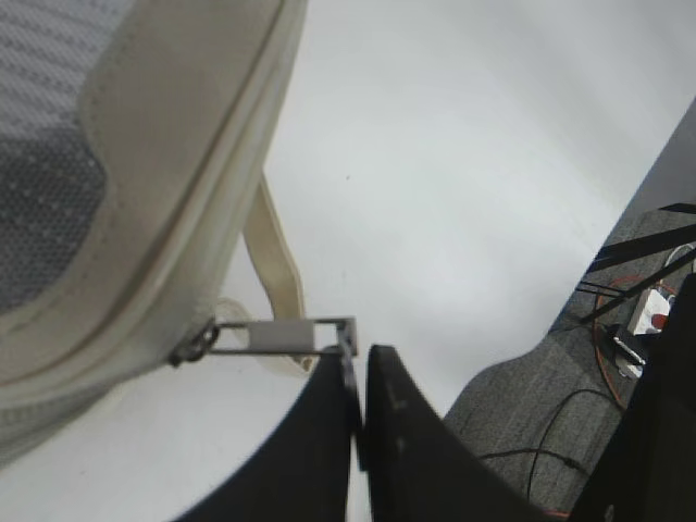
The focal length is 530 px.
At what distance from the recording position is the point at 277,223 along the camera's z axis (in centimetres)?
28.0

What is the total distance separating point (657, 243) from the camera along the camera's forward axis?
1.03 m

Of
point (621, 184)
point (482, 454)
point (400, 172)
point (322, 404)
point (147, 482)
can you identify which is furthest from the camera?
point (482, 454)

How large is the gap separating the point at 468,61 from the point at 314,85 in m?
0.12

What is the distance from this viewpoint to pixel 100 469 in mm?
226

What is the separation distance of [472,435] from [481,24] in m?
0.94

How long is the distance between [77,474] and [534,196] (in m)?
0.30

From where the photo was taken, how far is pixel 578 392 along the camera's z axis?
4.109 feet

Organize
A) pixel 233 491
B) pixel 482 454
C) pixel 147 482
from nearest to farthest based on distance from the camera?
pixel 233 491 < pixel 147 482 < pixel 482 454

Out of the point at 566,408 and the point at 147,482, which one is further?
the point at 566,408

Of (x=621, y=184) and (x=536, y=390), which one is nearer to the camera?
(x=621, y=184)

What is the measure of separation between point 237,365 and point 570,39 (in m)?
0.34

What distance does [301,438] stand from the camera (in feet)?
0.27

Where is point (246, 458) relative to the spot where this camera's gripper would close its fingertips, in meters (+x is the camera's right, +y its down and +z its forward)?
(-0.050, 0.069, 0.131)

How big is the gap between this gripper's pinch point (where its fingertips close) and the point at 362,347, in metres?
0.17

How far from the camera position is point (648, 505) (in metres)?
0.31

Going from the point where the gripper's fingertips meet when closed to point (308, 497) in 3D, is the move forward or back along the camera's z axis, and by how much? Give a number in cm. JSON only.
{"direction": "back", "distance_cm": 5.5}

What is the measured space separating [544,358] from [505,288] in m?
0.99

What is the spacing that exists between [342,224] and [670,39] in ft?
1.20

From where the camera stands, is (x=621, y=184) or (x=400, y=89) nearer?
(x=400, y=89)

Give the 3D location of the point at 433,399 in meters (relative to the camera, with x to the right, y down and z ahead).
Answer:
(0.047, 0.086, 0.296)

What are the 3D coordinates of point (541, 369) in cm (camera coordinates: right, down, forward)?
(43.7, 28.5, 122.0)

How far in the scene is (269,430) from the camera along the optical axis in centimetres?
25.8

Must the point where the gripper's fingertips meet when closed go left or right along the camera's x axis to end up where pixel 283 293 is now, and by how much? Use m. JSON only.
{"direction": "left", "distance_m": 0.035}

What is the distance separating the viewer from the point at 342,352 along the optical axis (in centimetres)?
11.3

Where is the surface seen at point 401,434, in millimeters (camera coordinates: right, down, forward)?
(8, 29, 82)

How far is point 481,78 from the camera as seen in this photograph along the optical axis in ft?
1.19
